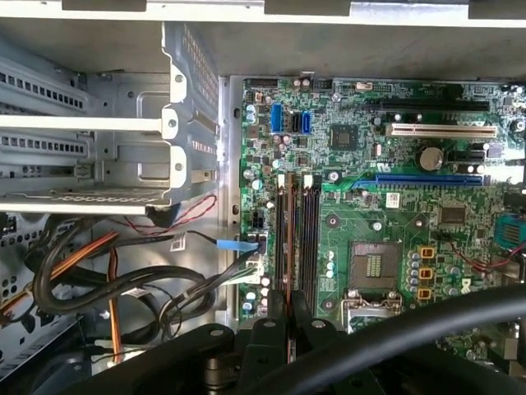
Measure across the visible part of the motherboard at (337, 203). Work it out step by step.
Actual size ≈ 23.3 cm
Endpoints: (241, 202), (509, 207)
Size in the image = √((509 - 241)² + (207 - 202)²) = 268 px
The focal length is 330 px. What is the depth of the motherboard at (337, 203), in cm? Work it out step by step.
Depth = focal length × actual size / size in the image = 330 × 23.3 / 268 = 28.7 cm
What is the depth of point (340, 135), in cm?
27.3
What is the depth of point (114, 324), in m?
0.235
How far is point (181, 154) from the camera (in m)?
0.135
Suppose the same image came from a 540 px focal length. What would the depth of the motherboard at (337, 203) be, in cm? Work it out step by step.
Depth = focal length × actual size / size in the image = 540 × 23.3 / 268 = 46.9 cm
